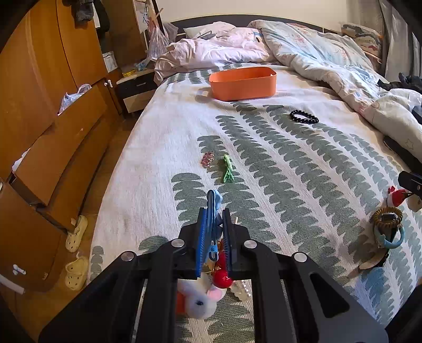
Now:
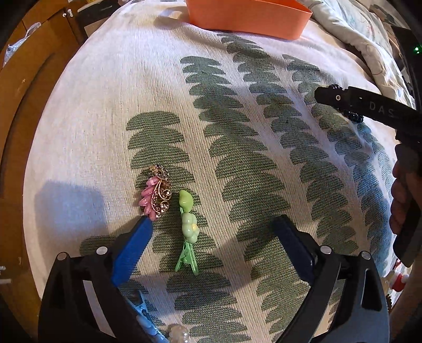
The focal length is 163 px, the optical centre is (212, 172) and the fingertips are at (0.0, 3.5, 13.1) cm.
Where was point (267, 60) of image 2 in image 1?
[256, 110]
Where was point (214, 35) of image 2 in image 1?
[229, 104]
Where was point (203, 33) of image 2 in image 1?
[223, 103]
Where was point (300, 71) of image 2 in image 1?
[273, 110]
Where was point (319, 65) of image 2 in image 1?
[286, 104]
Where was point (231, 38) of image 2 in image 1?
[237, 104]
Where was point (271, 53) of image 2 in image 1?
[257, 106]
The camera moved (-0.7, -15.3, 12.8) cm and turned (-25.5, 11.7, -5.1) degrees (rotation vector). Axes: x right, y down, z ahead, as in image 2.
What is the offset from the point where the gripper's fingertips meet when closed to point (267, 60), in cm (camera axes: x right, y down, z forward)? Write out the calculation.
Match in image 1: (256, 110)
Lens distortion: too large to triangulate
Depth ≈ 15.1 cm
Right of the camera ≈ 6.6 cm
Down from the camera ≈ -13.2 cm
From the fingertips = (right, down, depth) − fingertips = (6.6, -13.2, 15.1) − (0.0, 3.5, 13.1) = (6.6, -16.7, 2.0) cm
Is that point where the fingertips would close? no
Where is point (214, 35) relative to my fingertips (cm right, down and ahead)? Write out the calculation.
Match in image 1: (229, 104)
Lens distortion: too large to triangulate
Depth ≈ 15.6 cm
Right of the camera ≈ 0.3 cm
Down from the camera ≈ -17.6 cm
From the fingertips = (right, down, depth) − fingertips = (0.3, -17.6, 15.6) − (0.0, 3.5, 13.1) = (0.3, -21.1, 2.5) cm
Is that point where the fingertips would close? no
